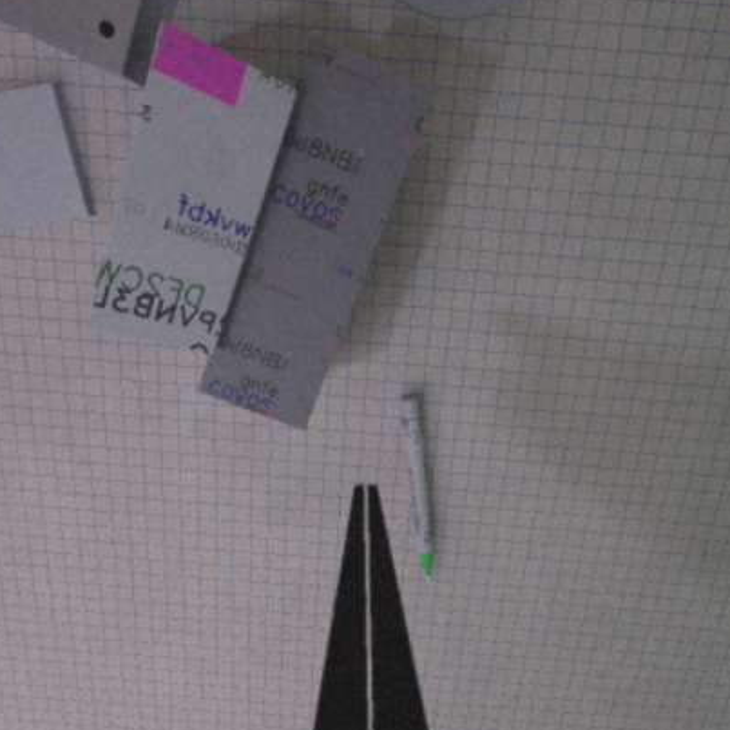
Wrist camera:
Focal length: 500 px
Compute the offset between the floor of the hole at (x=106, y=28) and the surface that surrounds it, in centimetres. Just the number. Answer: 1.0
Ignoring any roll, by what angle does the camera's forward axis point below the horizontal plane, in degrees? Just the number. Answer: 75
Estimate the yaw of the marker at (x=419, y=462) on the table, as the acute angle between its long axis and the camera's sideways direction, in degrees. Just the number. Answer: 83
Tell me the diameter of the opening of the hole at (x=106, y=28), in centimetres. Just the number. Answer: 0.7
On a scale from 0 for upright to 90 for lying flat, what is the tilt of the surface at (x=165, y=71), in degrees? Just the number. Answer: 65
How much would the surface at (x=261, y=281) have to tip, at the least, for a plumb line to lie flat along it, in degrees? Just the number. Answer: 90
